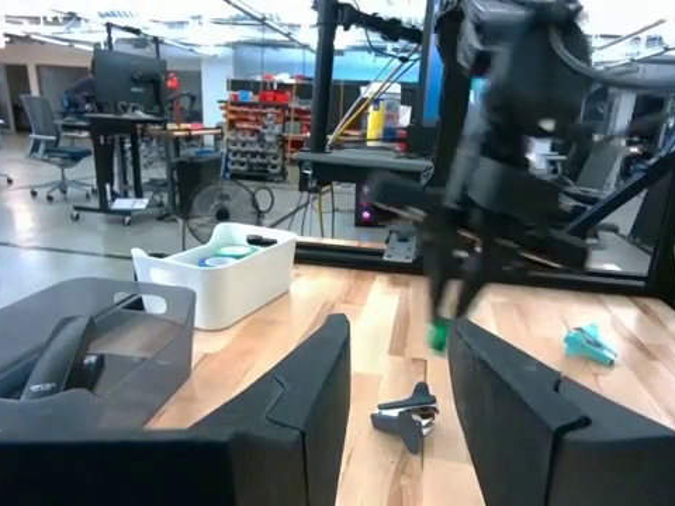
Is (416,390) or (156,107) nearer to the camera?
(416,390)

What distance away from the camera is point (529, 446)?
64 millimetres

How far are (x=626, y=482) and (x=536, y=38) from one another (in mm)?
319

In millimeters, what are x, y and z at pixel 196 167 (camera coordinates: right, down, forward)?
(-1166, -704, 3839)

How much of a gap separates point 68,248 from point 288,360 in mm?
3881

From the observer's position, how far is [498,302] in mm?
676

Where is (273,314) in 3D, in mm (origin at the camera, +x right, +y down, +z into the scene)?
(-85, 82, 613)

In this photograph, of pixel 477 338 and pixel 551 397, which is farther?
pixel 477 338

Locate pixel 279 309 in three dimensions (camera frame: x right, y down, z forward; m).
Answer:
(-0.079, 0.078, 0.624)

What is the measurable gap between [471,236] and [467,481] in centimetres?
18.5

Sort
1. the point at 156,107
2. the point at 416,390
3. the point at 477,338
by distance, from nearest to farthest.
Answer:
the point at 477,338
the point at 416,390
the point at 156,107

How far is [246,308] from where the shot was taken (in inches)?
23.86

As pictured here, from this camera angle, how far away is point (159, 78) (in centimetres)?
351.6

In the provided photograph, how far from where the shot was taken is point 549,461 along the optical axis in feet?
0.194

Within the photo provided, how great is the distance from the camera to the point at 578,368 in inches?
19.48

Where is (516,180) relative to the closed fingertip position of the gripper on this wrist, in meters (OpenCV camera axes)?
(0.107, -0.070, 0.198)

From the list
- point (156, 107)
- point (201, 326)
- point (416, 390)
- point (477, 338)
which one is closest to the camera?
point (477, 338)

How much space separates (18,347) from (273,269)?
31.3cm

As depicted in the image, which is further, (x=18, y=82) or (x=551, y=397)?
(x=18, y=82)

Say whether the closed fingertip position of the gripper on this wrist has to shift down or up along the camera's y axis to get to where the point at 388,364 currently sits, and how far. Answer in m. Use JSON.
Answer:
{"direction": "down", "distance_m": 0.101}

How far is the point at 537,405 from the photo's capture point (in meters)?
0.063

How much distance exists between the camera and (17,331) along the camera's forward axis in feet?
1.373

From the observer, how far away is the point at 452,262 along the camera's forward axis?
1.174ft

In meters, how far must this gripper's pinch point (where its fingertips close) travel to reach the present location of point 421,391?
0.305

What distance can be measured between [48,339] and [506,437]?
0.479 meters

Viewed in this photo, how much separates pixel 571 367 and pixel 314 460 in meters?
0.518

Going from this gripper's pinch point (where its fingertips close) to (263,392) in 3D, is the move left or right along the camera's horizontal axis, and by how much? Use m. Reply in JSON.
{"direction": "left", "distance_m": 0.027}
